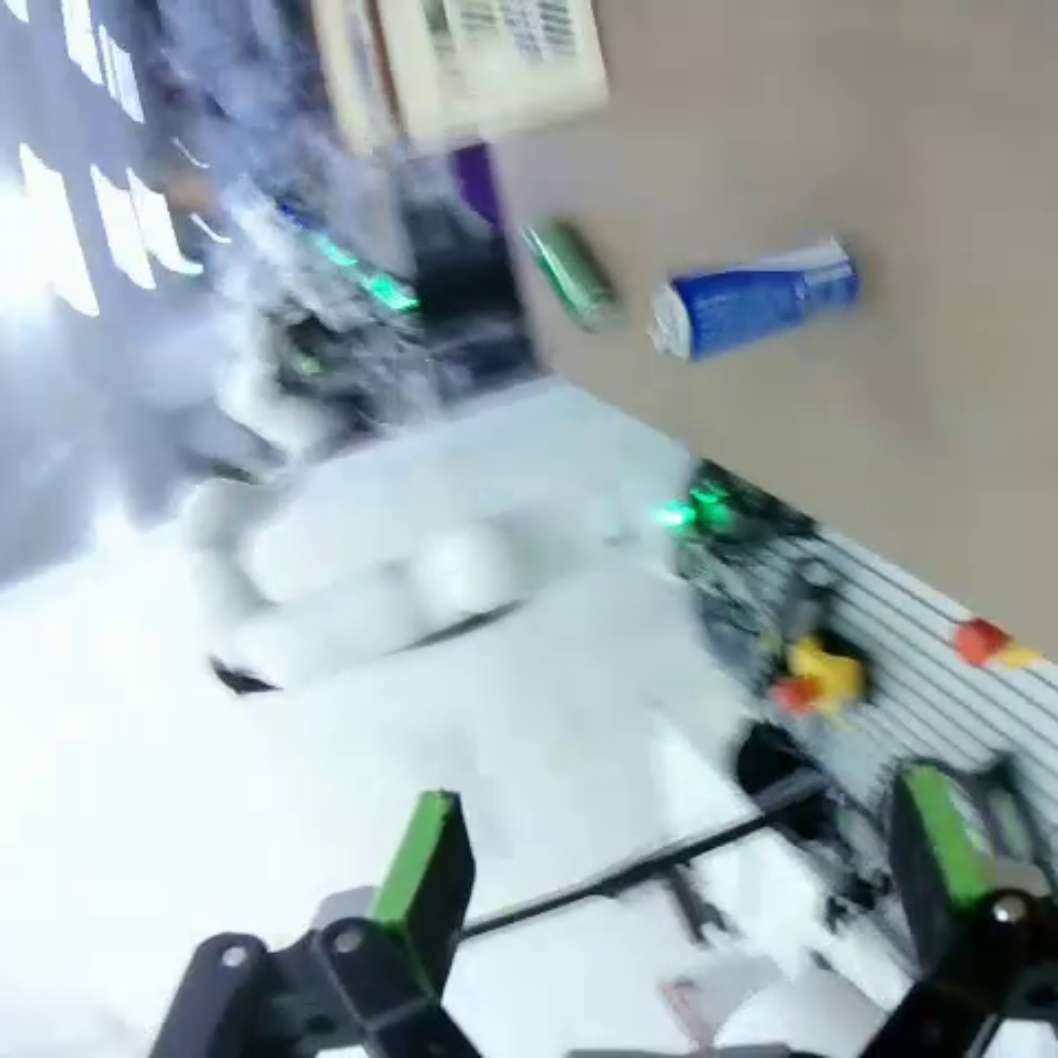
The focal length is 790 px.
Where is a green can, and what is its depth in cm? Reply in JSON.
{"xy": [563, 254], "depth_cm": 82.9}
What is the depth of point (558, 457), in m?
1.991
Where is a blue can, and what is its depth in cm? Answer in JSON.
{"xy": [710, 314], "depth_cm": 42.9}
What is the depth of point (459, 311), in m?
2.612
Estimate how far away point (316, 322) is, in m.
1.067
